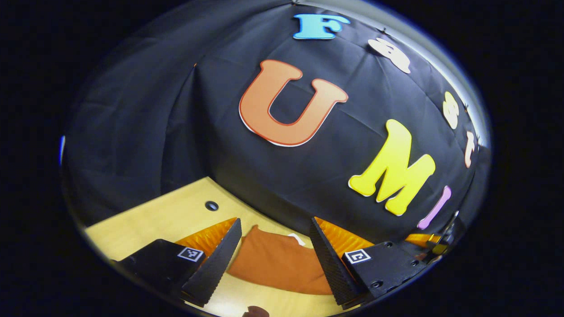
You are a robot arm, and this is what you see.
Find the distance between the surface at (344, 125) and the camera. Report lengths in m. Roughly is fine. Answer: 0.41 m
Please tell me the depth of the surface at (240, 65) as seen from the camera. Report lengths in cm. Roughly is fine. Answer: 42 cm
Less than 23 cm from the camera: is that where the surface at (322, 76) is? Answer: no
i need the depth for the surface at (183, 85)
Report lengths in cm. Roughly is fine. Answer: 43 cm
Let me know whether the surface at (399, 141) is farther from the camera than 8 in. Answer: yes
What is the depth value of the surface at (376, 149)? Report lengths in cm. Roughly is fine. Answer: 40 cm
